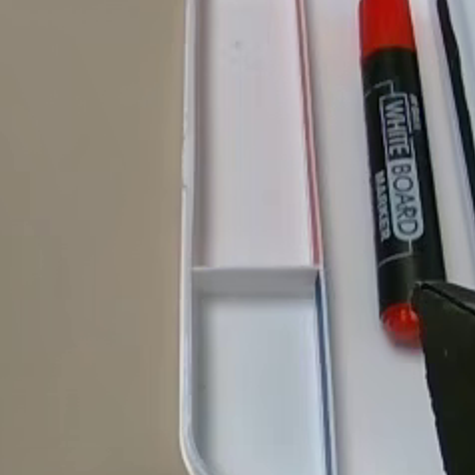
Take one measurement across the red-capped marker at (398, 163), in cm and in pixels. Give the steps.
Real span ≈ 1.6 cm
Opposite edges: (370, 165), (430, 161)
Span in pixels = √((430 - 370)² + (165 - 161)²) = 60 px
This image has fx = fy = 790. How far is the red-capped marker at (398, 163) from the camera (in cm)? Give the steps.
Depth = focal length × real span / span in pixels = 790 × 1.6 / 60 = 21.1 cm
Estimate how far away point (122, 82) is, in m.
0.266
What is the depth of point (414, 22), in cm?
25.4
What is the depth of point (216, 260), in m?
0.230
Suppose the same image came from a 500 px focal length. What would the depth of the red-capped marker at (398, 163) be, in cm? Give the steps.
Depth = focal length × real span / span in pixels = 500 × 1.6 / 60 = 13.3 cm
